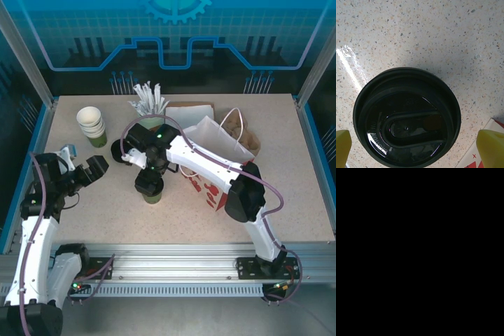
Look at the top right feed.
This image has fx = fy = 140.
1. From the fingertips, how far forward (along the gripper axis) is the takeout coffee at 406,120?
Roughly 1.1 cm ahead of the tips.
